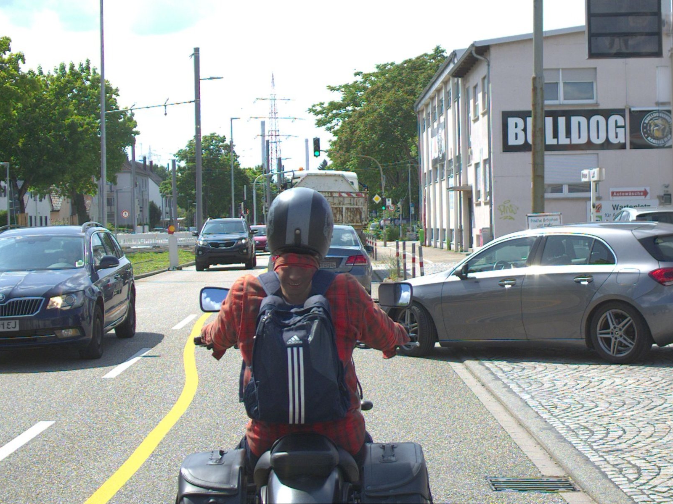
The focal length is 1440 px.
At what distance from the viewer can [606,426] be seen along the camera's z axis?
10.4m

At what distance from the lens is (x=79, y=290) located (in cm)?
1588

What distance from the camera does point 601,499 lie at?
316 inches

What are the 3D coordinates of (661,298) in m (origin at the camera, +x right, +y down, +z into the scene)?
(3.16, 0.46, 14.02)

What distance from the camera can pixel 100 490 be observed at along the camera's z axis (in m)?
8.30

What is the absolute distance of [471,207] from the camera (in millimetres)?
63472

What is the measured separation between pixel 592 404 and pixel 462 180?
56.7 m

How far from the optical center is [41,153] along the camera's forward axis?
74.5 meters

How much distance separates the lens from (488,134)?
181 ft

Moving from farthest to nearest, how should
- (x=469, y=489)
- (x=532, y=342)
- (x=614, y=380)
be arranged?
(x=532, y=342) > (x=614, y=380) > (x=469, y=489)

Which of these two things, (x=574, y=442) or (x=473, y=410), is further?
(x=473, y=410)

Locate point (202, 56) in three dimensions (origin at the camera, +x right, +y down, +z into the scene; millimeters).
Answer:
(-6493, -9453, 70227)

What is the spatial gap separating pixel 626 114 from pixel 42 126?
115 feet

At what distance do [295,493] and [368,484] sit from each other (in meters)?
0.24

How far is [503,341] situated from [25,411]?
557 cm

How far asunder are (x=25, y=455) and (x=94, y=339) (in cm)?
639

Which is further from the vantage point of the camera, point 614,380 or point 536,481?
point 614,380

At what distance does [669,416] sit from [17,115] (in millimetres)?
54773

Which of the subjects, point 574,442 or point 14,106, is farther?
point 14,106

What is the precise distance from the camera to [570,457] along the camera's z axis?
30.4ft

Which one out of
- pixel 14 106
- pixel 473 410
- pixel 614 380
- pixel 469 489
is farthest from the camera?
pixel 14 106

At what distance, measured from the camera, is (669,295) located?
13.9 metres

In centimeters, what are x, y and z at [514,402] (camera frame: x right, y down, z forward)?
(149, 126, 1210)
